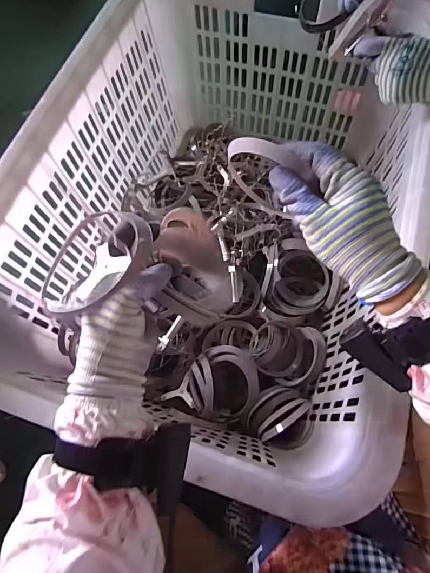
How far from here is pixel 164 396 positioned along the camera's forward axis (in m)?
0.745

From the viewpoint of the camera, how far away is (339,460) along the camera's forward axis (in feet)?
1.468

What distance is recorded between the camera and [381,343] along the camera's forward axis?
0.340 m

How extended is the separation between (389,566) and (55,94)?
2.371ft

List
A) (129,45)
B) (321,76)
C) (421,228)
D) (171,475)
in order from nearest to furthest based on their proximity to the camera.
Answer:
(171,475) < (421,228) < (129,45) < (321,76)

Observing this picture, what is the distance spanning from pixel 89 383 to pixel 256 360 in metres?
0.493

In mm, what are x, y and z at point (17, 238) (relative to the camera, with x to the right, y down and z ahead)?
(-302, -78, 592)

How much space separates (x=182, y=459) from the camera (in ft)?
1.183

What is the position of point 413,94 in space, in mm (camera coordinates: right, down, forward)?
(277, -271, 507)

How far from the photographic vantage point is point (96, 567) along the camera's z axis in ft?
0.947

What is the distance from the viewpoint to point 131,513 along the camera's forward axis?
1.042 ft

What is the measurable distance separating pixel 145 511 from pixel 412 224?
441mm

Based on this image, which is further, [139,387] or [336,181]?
[139,387]

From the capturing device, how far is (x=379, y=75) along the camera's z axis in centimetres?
51.3

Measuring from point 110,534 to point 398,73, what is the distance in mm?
601

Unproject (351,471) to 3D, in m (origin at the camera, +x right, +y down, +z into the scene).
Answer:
(0.147, 0.193, 0.419)

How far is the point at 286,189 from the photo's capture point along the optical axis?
0.327m

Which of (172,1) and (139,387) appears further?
(172,1)

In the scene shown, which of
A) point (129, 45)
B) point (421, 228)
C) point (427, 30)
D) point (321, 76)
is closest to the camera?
point (421, 228)

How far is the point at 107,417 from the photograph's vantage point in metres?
0.326

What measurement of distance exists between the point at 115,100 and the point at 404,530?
79.8cm

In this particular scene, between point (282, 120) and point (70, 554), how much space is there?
0.950 metres
